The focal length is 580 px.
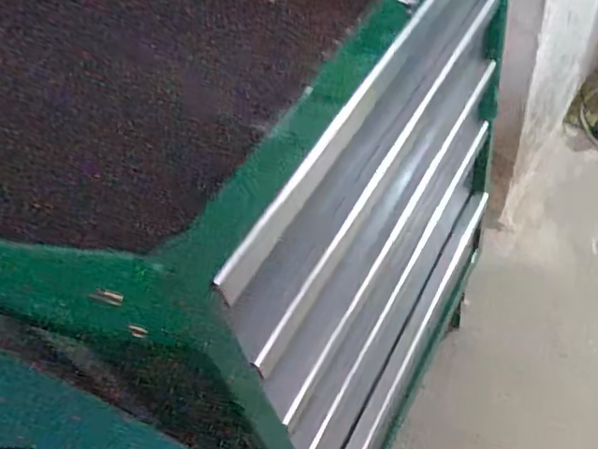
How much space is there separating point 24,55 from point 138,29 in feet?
0.43

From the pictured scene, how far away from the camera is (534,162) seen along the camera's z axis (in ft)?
4.64

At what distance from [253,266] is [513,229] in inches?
42.02

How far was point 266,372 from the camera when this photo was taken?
0.45 metres

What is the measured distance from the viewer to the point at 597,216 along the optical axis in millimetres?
1320

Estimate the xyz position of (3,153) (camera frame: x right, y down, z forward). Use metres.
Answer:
(-0.260, -0.060, 0.580)

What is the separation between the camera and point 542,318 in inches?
45.40

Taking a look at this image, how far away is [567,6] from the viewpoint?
1.06m

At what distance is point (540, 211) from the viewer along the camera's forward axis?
1.33 metres

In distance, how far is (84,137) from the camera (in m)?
0.65

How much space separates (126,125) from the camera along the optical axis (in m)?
0.71

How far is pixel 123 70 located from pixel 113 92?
1.09 inches

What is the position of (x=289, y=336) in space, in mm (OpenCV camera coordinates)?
(-5, 92, 471)

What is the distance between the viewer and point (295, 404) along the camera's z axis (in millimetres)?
523

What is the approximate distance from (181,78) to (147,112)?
0.06 meters

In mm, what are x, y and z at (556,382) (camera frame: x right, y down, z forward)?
(512, 313, 1059)
